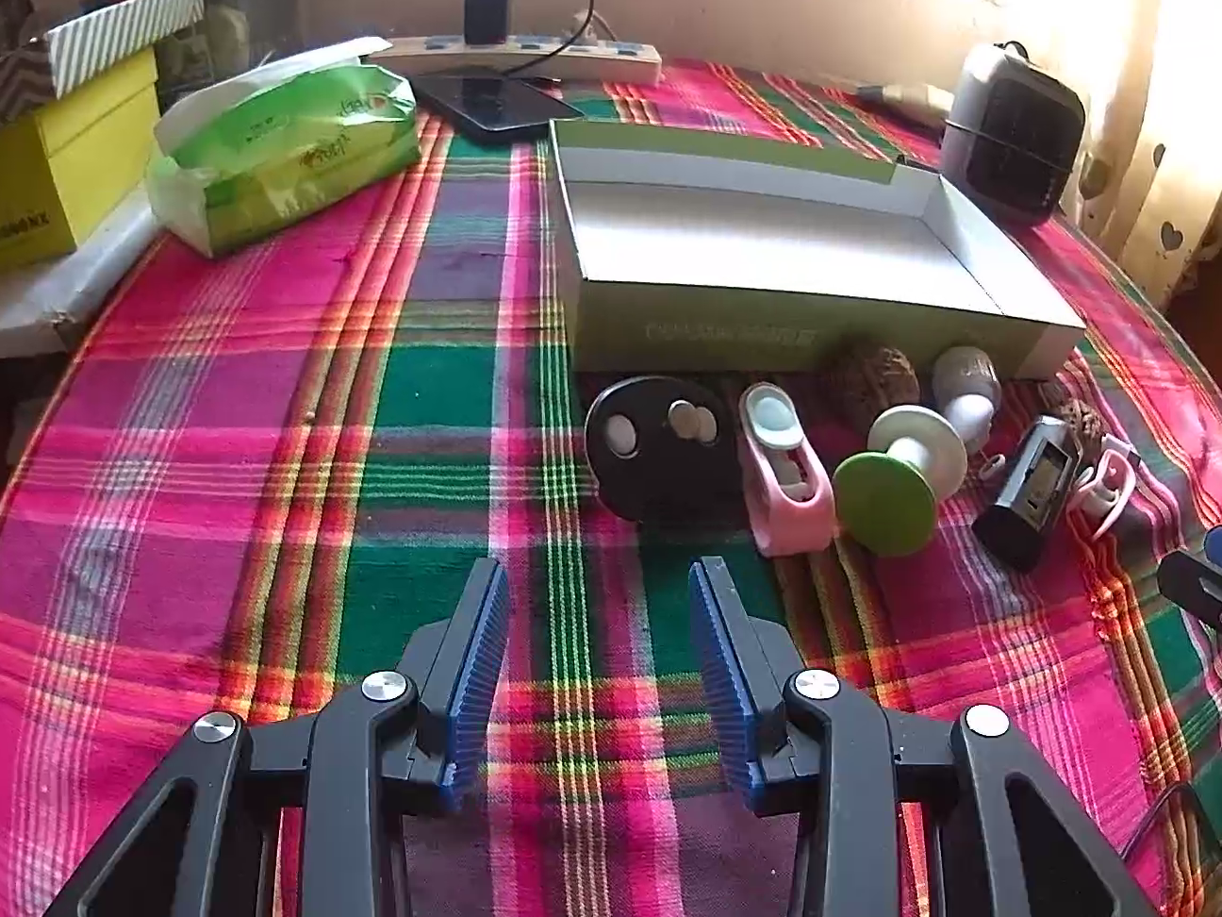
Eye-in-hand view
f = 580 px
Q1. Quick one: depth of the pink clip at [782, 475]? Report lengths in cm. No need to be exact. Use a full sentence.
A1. Measured from the camera, the pink clip at [782, 475] is 15 cm away.

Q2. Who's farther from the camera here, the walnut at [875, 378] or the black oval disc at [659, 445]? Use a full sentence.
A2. Comparing how far the walnut at [875, 378] and the black oval disc at [659, 445] are from the camera, the farther is the walnut.

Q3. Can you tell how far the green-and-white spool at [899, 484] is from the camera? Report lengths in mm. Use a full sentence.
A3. The green-and-white spool at [899, 484] has a depth from the camera of 137 mm.

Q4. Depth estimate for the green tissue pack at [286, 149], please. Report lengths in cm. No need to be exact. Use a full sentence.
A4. The green tissue pack at [286, 149] is at a depth of 22 cm.

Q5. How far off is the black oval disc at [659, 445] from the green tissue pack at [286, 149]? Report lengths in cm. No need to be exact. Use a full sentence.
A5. A straight line from the green tissue pack at [286, 149] to the black oval disc at [659, 445] would be 23 cm long.

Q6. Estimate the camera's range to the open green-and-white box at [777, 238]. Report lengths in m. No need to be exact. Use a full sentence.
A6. The depth of the open green-and-white box at [777, 238] is 0.26 m.

